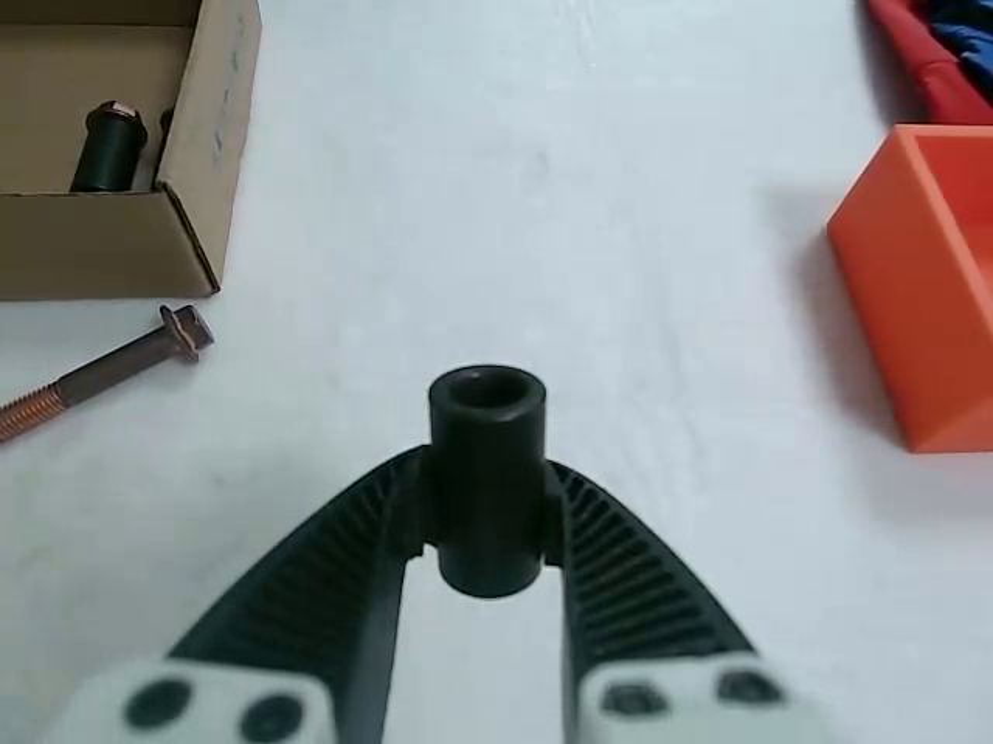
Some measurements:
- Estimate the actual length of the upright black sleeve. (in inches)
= 1.8
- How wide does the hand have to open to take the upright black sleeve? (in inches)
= 0.8
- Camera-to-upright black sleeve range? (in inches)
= 4.7
